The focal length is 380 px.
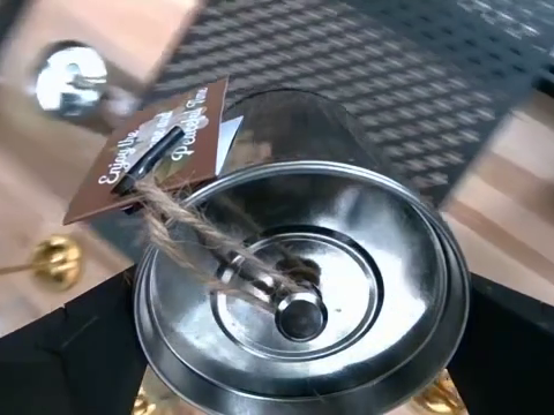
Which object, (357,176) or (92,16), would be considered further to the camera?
(92,16)

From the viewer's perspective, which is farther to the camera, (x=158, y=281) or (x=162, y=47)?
(x=162, y=47)

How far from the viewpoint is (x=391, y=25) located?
0.245 m

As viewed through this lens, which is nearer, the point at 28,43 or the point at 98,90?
the point at 98,90

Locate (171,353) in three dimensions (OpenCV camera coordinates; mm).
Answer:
(-25, 35, 88)

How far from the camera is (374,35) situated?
0.809ft

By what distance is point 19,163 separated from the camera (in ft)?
1.440

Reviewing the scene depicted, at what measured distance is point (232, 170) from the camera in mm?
72

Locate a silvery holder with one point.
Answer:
(292,297)

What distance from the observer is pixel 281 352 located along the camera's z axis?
0.297 feet

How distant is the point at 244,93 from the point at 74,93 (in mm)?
180

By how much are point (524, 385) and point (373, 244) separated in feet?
0.123

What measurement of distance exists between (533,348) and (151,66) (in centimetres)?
43.0

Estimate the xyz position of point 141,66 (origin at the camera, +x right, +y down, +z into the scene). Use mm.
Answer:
(-153, -159, 413)

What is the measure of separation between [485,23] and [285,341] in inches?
9.62

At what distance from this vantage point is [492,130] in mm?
234

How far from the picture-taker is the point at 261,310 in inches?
3.36

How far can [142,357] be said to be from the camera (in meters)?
0.088

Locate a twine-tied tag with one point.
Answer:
[156,145]
